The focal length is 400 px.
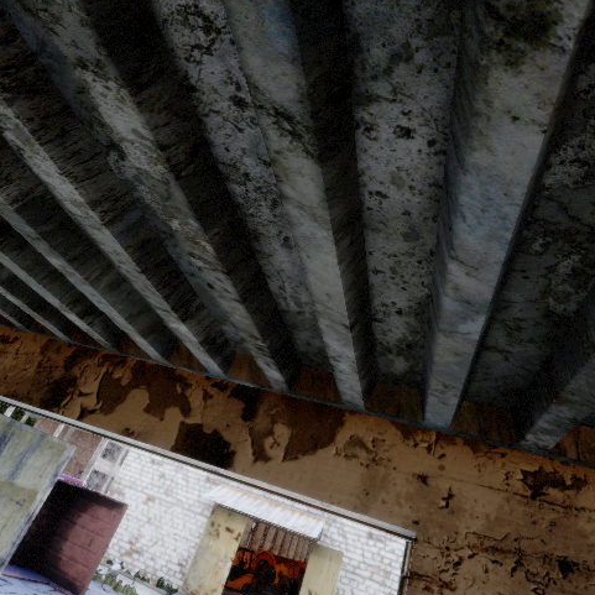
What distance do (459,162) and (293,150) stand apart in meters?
0.43

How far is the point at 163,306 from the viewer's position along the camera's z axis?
224 centimetres

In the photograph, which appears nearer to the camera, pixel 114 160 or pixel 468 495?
pixel 114 160

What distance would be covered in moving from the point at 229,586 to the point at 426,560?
26.8m

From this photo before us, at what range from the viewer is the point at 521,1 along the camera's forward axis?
0.72 metres

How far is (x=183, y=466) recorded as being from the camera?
2187 centimetres

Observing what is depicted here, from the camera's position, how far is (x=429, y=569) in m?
2.03

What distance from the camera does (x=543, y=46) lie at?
75 cm

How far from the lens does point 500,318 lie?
1.65 metres

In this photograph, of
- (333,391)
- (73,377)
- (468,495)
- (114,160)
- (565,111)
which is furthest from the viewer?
(73,377)

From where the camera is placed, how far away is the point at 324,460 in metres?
2.49

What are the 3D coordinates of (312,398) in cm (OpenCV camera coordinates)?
(10, 71, 271)

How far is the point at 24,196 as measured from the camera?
1.91 m

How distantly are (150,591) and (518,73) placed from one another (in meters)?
22.9

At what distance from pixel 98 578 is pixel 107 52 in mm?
20852

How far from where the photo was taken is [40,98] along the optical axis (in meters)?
1.40

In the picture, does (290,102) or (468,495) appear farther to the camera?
(468,495)

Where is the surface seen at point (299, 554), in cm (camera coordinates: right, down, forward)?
(40, 4079, 6004)

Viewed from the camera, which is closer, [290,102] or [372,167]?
[290,102]

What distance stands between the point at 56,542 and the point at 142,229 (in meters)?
17.4

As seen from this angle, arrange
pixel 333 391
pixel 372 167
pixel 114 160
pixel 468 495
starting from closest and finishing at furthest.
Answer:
pixel 372 167 < pixel 114 160 < pixel 468 495 < pixel 333 391

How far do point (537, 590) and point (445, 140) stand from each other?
221 centimetres

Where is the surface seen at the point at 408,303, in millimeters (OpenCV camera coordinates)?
(498, 33, 1771)
